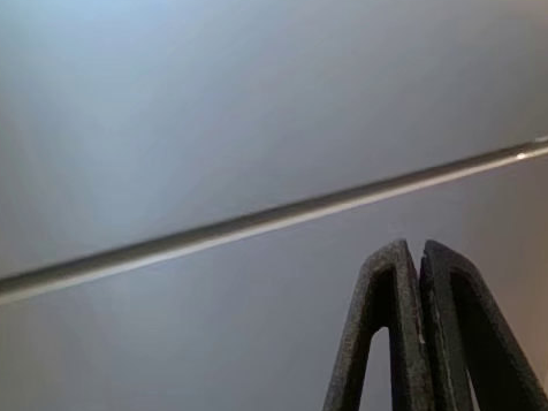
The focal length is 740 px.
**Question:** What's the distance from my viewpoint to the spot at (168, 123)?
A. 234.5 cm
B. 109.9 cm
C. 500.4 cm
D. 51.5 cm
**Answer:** D

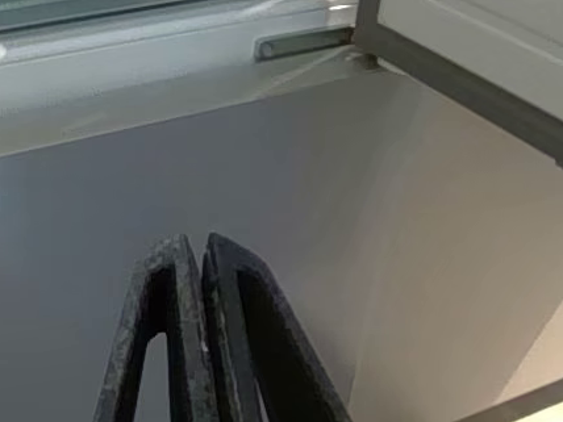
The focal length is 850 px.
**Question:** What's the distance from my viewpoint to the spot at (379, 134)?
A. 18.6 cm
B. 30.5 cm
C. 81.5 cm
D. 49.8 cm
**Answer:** C

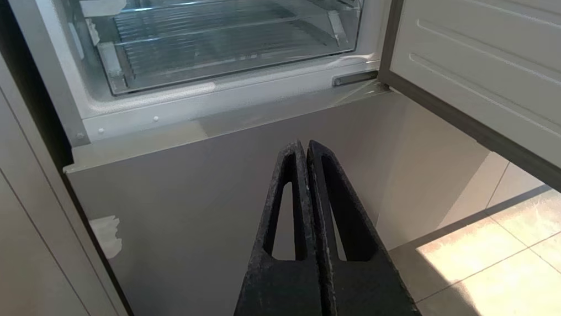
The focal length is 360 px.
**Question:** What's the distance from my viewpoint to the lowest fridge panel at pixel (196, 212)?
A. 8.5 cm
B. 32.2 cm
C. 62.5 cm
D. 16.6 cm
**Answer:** C

